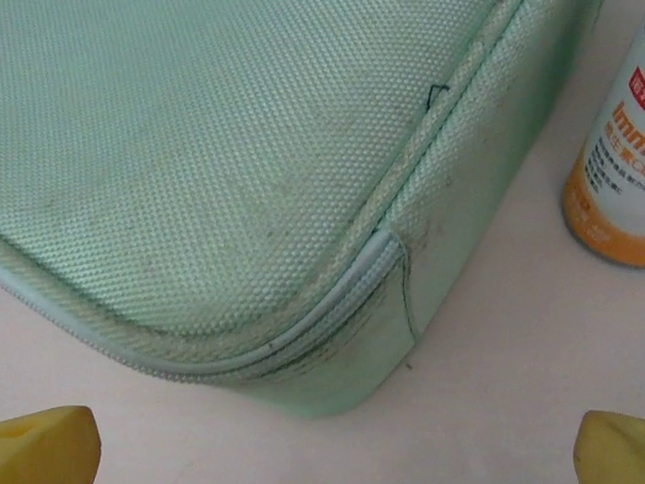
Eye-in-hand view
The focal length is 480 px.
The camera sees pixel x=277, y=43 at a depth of 12 cm.
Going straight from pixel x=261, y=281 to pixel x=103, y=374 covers 13 cm.
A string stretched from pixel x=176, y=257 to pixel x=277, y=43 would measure 6 cm.
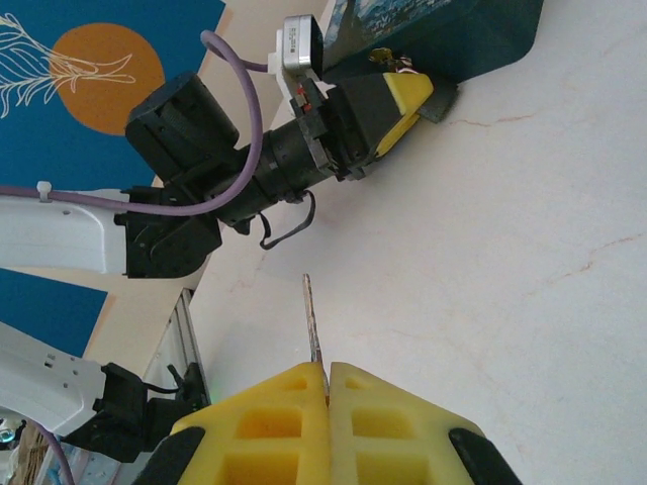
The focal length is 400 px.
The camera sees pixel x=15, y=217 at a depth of 29 cm.
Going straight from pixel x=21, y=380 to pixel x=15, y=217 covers 18 cm.
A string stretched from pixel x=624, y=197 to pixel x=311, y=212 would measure 30 cm.
